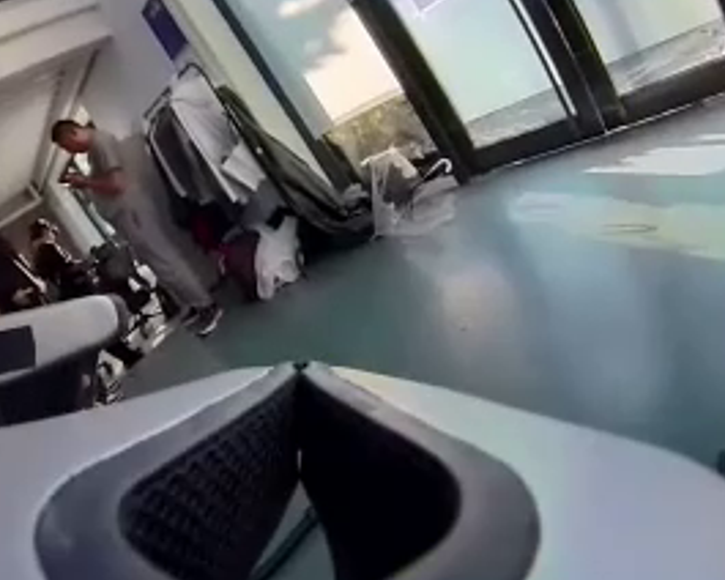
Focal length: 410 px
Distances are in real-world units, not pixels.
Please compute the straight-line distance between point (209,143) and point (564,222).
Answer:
About 1.89 m.
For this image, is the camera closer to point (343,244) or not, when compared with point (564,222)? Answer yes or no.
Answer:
No.
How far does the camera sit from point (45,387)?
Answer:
About 0.17 m.
